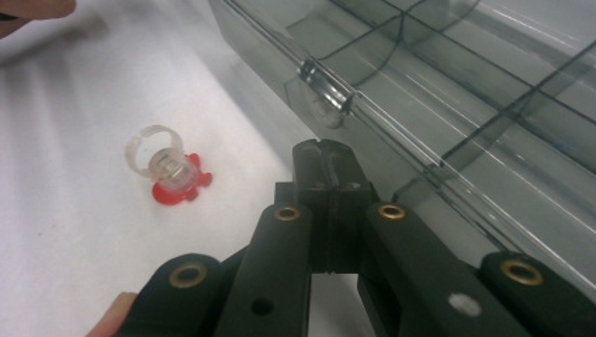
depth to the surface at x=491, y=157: 11 cm
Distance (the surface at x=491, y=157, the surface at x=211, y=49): 15 cm
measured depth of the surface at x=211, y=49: 17 cm
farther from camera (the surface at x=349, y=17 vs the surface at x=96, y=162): the surface at x=349, y=17
